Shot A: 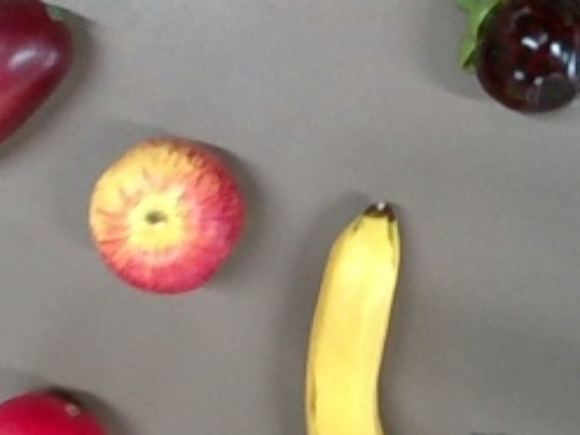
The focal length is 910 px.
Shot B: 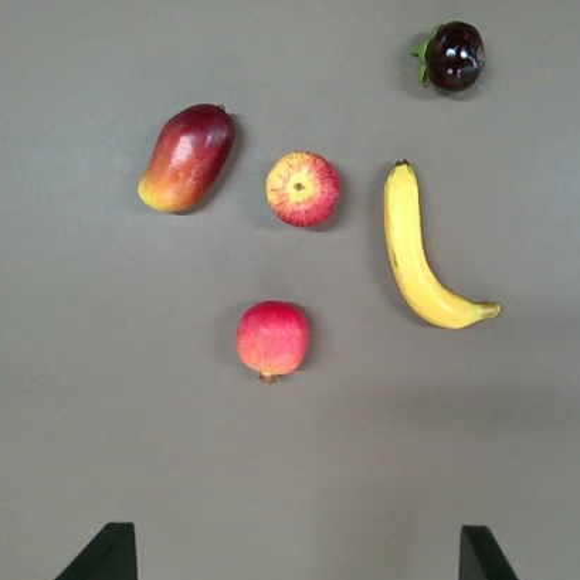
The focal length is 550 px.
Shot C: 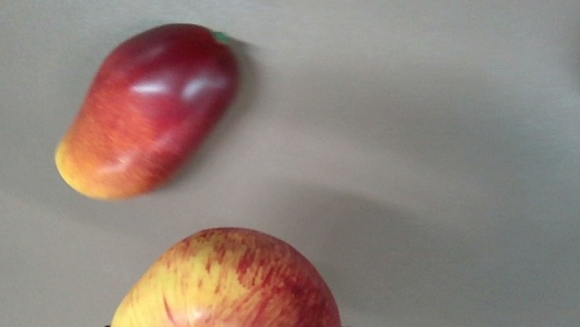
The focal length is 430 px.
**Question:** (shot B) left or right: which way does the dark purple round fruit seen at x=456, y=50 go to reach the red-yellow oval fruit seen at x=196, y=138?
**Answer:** left

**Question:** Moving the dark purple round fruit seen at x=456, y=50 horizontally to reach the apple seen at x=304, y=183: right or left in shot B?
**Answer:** left

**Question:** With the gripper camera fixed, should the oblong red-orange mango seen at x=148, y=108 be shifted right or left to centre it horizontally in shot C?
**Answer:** right

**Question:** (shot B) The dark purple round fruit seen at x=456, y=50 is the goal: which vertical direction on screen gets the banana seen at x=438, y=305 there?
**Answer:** up

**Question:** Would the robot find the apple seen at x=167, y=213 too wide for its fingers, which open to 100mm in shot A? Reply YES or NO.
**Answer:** NO

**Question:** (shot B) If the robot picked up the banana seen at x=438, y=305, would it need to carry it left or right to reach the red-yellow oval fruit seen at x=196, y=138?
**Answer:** left

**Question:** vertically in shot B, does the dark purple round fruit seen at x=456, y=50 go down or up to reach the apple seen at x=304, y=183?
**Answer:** down

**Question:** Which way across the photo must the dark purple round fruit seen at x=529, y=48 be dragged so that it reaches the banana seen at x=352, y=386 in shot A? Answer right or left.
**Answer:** left

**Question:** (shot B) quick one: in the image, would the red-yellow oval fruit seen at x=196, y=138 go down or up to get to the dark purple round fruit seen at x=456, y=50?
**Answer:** up

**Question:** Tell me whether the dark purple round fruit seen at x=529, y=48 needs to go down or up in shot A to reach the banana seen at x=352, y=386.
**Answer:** down

